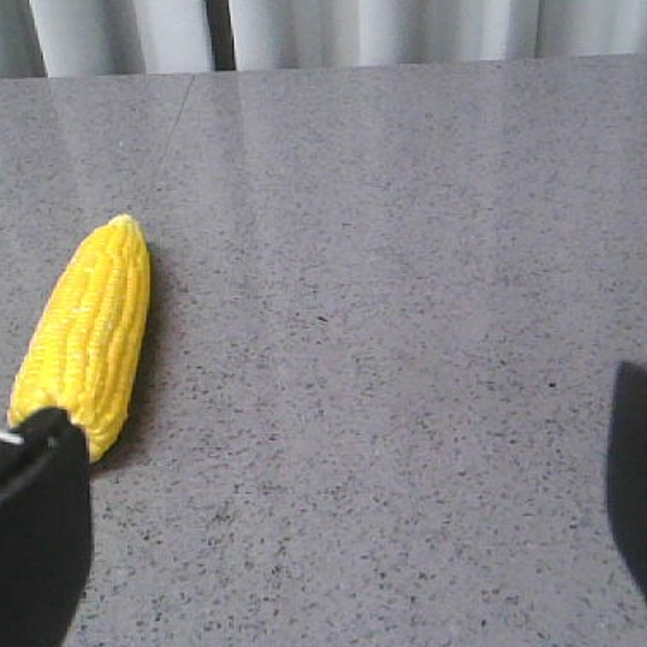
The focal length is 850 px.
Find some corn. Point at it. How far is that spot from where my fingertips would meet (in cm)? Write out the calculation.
Where the fingertips would meet: at (359, 462), depth ~ 11.7 cm
Corn: at (85, 348), depth ~ 37.8 cm
Ahead = object depth - fingertip depth = 37.8 - 11.7 = 26.1 cm
Right of the fingertips ~ -11.5 cm
Down from the fingertips ~ 2.1 cm
Straight-line distance = sqrt(ahead**2 + right**2 + down**2) = sqrt(26.1**2 + (-11.5)**2 + 2.1**2) = 28.6 cm
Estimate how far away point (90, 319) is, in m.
0.395
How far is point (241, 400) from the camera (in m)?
0.414
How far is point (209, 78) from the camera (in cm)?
75.8
